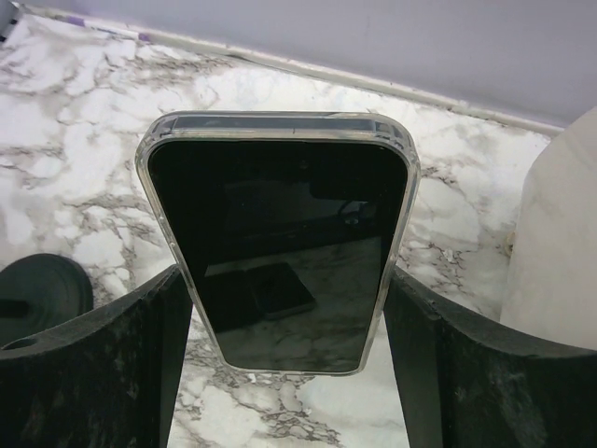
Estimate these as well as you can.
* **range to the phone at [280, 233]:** 11.5 cm
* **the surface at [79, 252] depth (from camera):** 37.2 cm
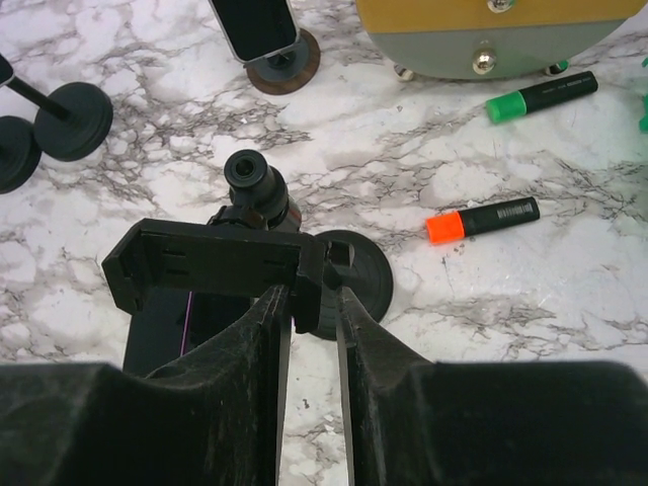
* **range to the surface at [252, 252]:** 14.0 cm
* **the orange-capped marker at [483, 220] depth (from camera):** 38.0 cm
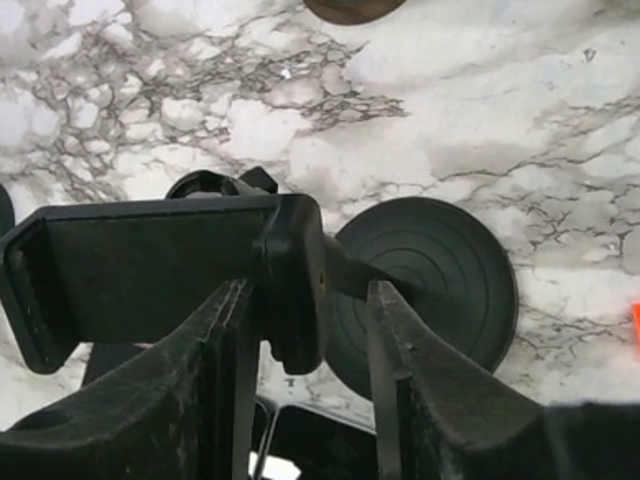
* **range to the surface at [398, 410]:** 8.2 cm
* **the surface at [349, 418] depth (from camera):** 35.4 cm
